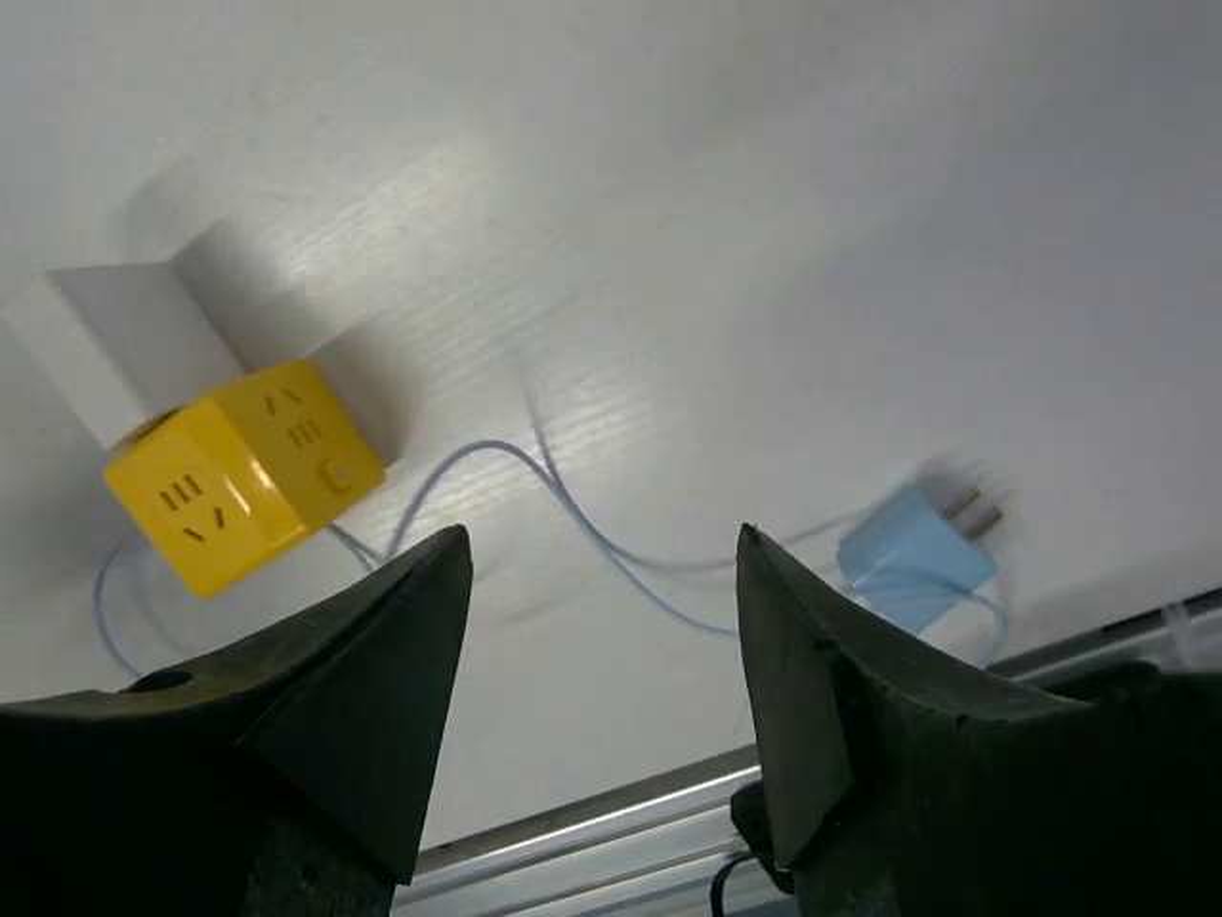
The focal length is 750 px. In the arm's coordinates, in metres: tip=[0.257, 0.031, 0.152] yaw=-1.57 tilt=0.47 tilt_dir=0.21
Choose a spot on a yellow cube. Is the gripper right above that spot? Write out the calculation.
Yellow cube: at (256, 467)
Spot straight below the gripper: (657, 349)
Error right in the picture ≈ -0.127 m
Error up in the picture ≈ -0.025 m
Picture right, in the arm's axes = (cos(yaw), sin(yaw)) = (cos(-1.57), sin(-1.57)) = (0.001, -1.000)
Picture up, in the arm's axes = (-sin(yaw), cos(yaw)) = (1.000, 0.001)
Move = error right × picture right + error up × picture up = -0.127 × (0.001, -1.000) + (-0.025) × (1.000, 0.001) = (-0.025, 0.127) m
Goal = tip + move = (0.257, 0.031) + (-0.025, 0.127) = (0.232, 0.158) m
Distance to move = √((-0.025)² + 0.127²) = 0.129 m
Lined up (within 0.02 m)? 0.129 ≥ 0.02, so no
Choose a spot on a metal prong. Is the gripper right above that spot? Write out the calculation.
Metal prong: at (982, 526)
Spot straight below the gripper: (657, 349)
Error right in the picture ≈ 0.129 m
Error up in the picture ≈ -0.067 m
Picture right, in the arm's axes = (cos(yaw), sin(yaw)) = (cos(-1.57), sin(-1.57)) = (0.001, -1.000)
Picture up, in the arm's axes = (-sin(yaw), cos(yaw)) = (1.000, 0.001)
Move = error right × picture right + error up × picture up = 0.129 × (0.001, -1.000) + (-0.067) × (1.000, 0.001) = (-0.067, -0.129) m
Goal = tip + move = (0.257, 0.031) + (-0.067, -0.129) = (0.190, -0.098) m
Distance to move = √((-0.067)² + (-0.129)²) = 0.145 m
Lined up (within 0.02 m)? 0.145 ≥ 0.02, so no
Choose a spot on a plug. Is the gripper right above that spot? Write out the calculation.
Plug: at (913, 558)
Spot straight below the gripper: (657, 349)
Error right in the picture ≈ 0.097 m
Error up in the picture ≈ -0.069 m
Picture right, in the arm's axes = (cos(yaw), sin(yaw)) = (cos(-1.57), sin(-1.57)) = (0.001, -1.000)
Picture up, in the arm's axes = (-sin(yaw), cos(yaw)) = (1.000, 0.001)
Move = error right × picture right + error up × picture up = 0.097 × (0.001, -1.000) + (-0.069) × (1.000, 0.001) = (-0.069, -0.097) m
Goal = tip + move = (0.257, 0.031) + (-0.069, -0.097) = (0.188, -0.066) m
Distance to move = √((-0.069)² + (-0.097)²) = 0.119 m
Lined up (within 0.02 m)? 0.119 ≥ 0.02, so no
